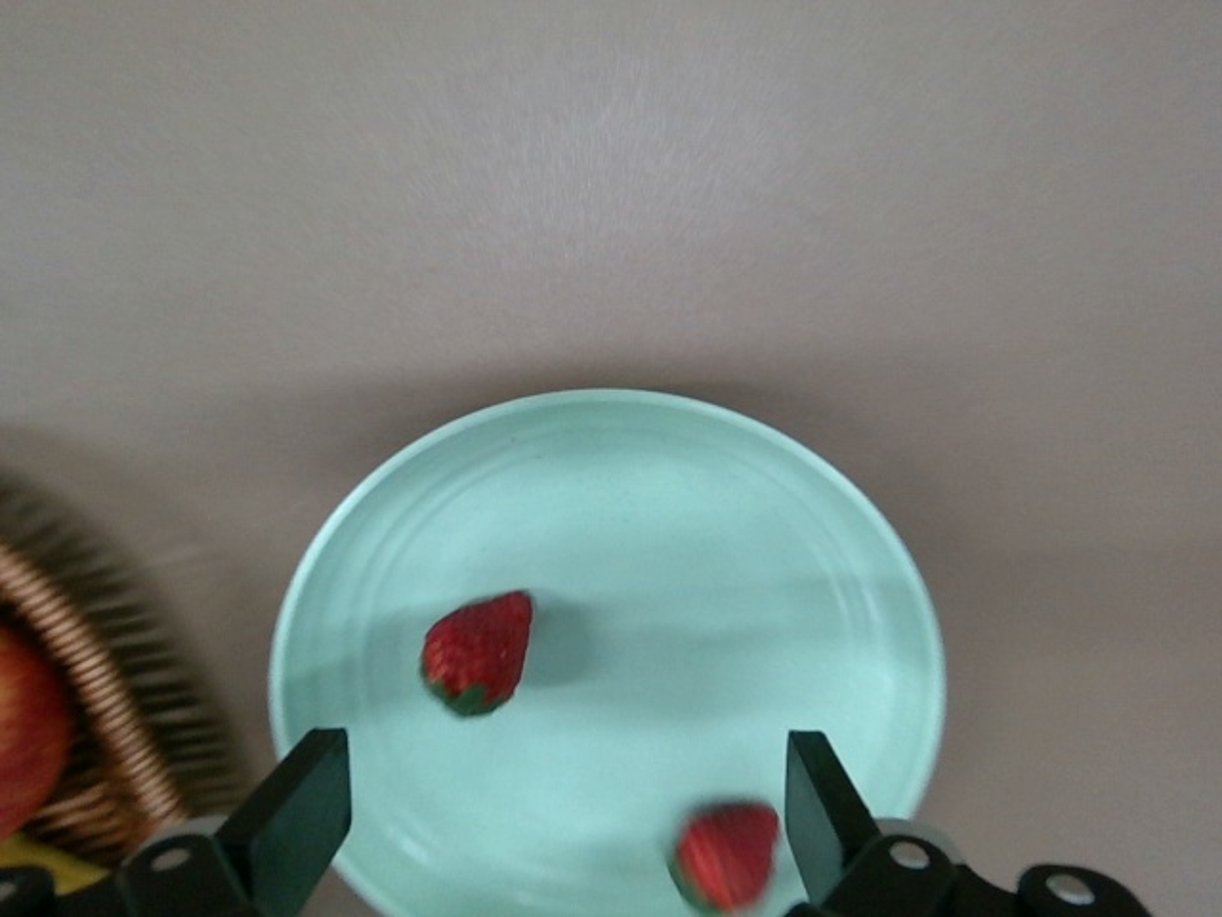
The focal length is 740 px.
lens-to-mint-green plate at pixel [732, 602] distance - 232 mm
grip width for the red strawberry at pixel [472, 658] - 30 mm
